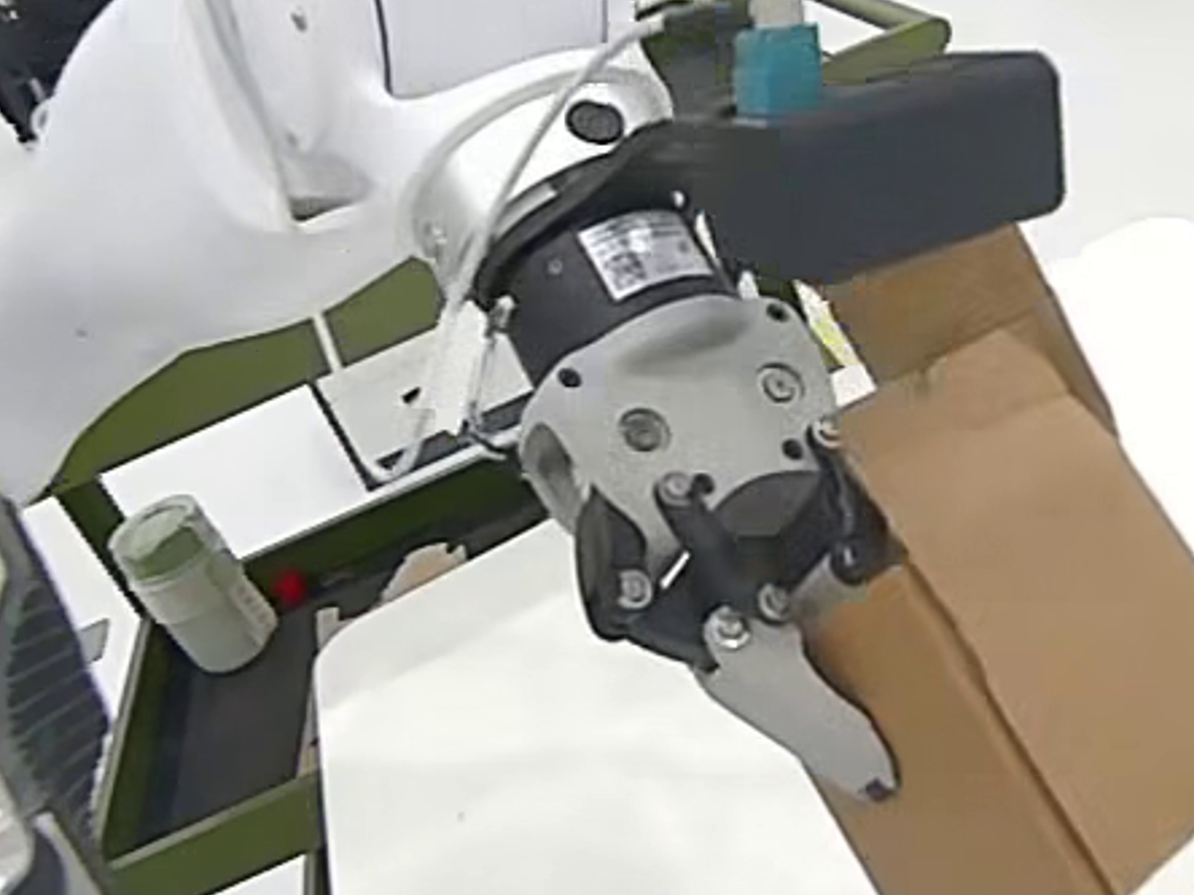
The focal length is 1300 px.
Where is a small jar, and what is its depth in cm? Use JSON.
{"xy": [192, 573], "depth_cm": 100.9}
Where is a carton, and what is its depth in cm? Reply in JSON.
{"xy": [1068, 641], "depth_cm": 28.1}
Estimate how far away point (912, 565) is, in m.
0.28
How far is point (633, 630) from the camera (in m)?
0.29
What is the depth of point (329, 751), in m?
0.68
